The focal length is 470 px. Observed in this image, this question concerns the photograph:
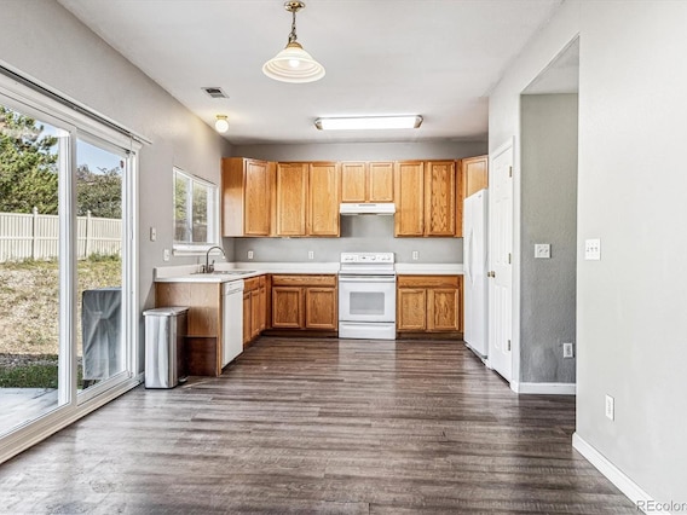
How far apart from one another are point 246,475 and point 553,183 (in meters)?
3.03

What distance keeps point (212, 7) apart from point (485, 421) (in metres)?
3.21

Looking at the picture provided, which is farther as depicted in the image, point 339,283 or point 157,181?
point 339,283

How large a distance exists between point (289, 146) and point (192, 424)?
4.63 meters

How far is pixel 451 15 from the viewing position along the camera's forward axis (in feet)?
10.1

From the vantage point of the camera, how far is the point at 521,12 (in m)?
3.05

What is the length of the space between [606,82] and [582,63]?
34cm

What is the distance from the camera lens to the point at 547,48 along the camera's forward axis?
319 centimetres

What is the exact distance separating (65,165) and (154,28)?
44.0 inches

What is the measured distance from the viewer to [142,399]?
355cm

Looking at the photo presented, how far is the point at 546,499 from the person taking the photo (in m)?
2.13

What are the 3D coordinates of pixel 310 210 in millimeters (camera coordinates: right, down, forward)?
(-467, -648, 6515)

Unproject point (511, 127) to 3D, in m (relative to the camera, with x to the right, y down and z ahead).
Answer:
(1.39, -1.08, 3.95)

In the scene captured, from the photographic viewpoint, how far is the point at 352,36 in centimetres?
337

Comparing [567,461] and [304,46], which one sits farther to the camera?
[304,46]

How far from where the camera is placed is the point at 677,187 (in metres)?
1.83

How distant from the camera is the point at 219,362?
4.25 m

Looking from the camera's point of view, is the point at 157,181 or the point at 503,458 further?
the point at 157,181

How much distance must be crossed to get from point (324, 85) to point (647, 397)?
3.52 meters

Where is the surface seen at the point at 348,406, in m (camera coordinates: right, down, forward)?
(0.04, 1.08, 3.41)

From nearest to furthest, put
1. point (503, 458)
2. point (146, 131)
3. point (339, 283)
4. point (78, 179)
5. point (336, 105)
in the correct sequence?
1. point (503, 458)
2. point (78, 179)
3. point (146, 131)
4. point (336, 105)
5. point (339, 283)

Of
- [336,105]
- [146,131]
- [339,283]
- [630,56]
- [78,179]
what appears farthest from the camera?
[339,283]

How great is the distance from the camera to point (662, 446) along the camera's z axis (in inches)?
76.0
